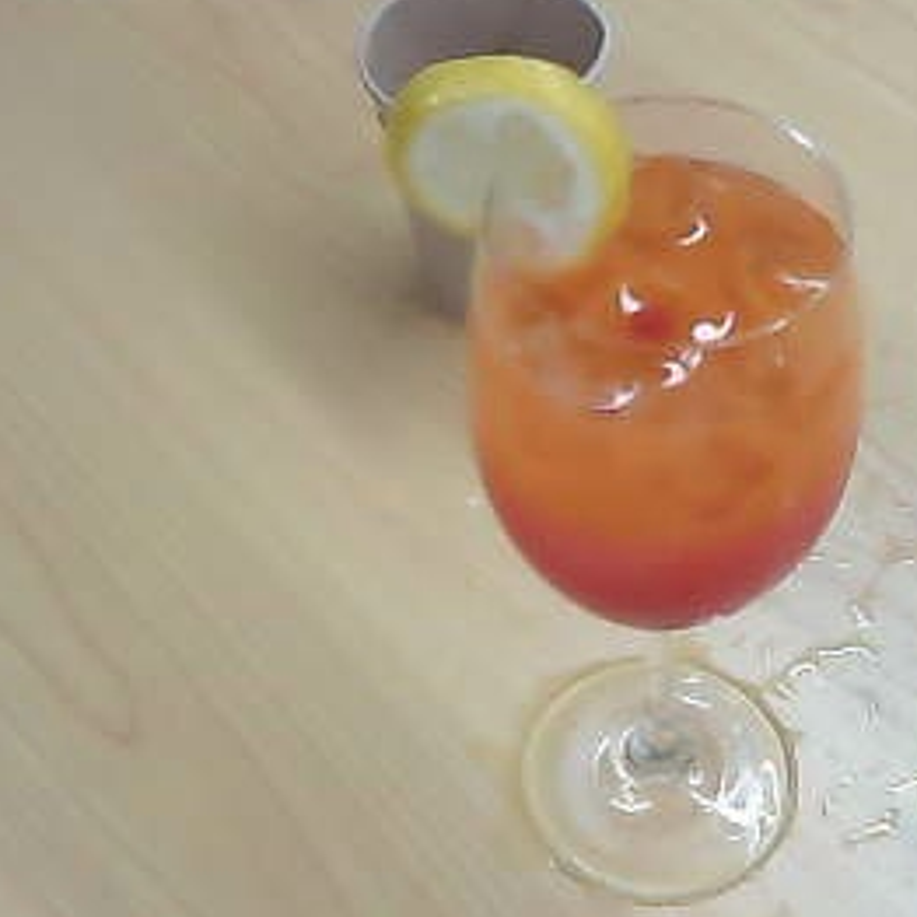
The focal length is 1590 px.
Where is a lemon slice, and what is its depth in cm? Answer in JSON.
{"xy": [512, 134], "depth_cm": 27.1}
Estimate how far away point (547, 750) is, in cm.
44.1
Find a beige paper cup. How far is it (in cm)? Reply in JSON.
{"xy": [488, 12], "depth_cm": 50.2}
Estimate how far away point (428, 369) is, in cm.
52.4
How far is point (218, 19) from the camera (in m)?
0.633
